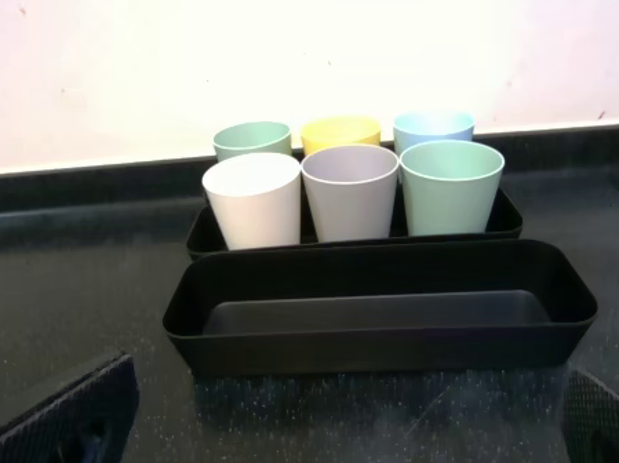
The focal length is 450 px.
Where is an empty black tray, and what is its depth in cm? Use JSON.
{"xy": [375, 310], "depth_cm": 33.3}
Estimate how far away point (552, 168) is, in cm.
50.3
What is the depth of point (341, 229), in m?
0.347
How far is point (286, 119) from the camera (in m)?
0.494
